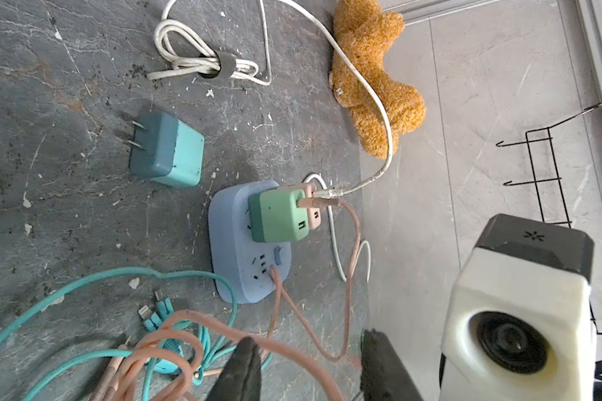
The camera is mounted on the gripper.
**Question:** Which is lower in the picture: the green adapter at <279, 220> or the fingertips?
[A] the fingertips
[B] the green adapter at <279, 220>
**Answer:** A

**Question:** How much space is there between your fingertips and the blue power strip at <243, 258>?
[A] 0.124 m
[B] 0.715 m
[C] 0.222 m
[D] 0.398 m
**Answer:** C

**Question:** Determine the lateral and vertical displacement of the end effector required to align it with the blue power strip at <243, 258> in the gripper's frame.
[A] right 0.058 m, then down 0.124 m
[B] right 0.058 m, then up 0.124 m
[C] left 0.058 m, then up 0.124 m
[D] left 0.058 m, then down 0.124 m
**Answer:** D

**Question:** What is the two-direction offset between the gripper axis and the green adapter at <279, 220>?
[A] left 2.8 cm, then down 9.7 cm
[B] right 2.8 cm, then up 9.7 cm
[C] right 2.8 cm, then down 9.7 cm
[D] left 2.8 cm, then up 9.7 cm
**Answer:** A

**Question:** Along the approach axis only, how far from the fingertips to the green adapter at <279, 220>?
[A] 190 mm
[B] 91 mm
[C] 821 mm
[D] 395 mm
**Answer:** A

